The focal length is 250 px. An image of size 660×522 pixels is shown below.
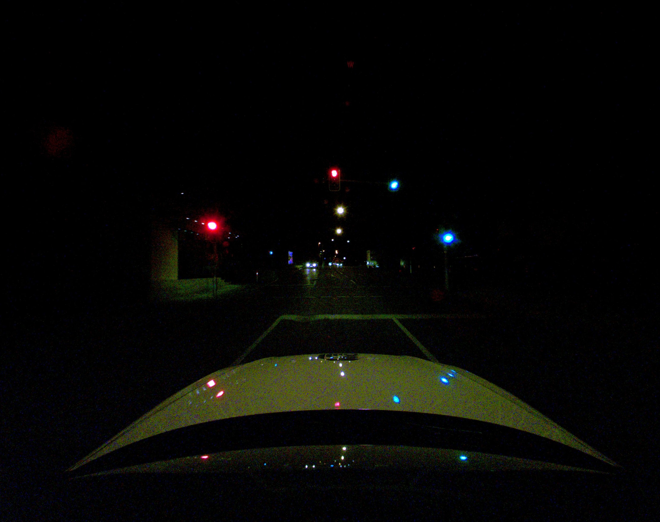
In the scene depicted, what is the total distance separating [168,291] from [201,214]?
4274 mm

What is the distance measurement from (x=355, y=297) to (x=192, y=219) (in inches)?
288

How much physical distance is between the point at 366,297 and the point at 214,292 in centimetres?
648

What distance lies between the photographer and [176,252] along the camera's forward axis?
34.2ft

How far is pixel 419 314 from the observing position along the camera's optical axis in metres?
6.85

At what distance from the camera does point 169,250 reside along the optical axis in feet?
32.7

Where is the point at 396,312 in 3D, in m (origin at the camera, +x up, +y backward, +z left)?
(-1.50, -7.10, -1.78)

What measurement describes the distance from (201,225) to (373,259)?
26244 millimetres

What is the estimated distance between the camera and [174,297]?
999 centimetres

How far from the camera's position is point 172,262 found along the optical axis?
10.2m

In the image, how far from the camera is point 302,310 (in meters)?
7.55

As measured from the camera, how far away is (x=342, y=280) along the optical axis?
19107 mm

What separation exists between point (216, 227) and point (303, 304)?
558 centimetres

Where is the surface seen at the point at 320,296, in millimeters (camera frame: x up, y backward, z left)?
(-1550, -10563, 587)

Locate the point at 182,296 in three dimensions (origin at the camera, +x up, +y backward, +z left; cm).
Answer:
(-150, -1008, 619)

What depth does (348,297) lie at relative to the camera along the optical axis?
10285 mm

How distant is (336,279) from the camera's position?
20.0 meters
